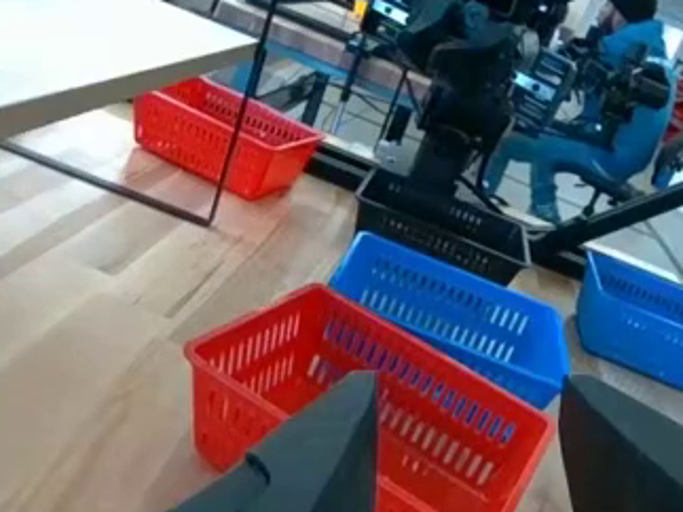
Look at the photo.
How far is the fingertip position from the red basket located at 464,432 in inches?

10.3 in.

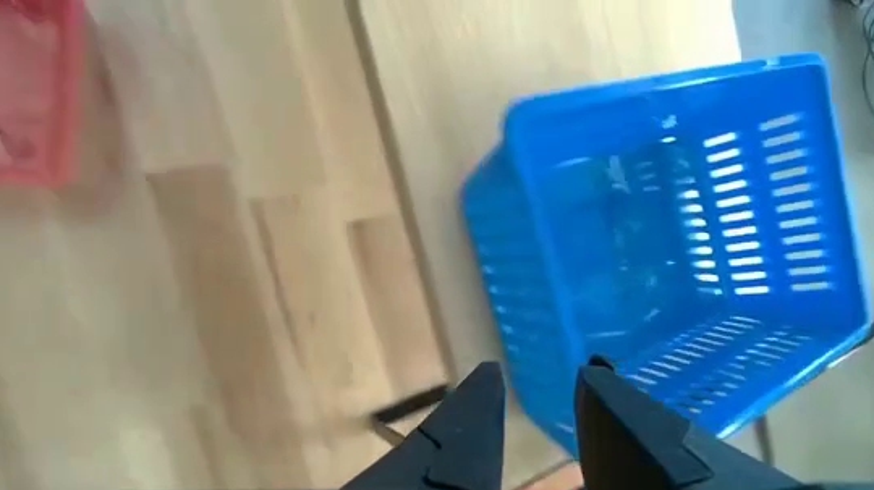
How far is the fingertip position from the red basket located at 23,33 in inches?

11.4 in.

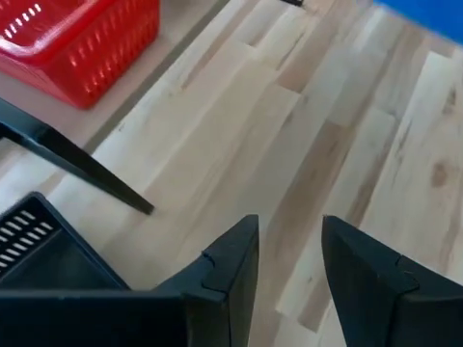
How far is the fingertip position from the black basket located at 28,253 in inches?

12.6 in.

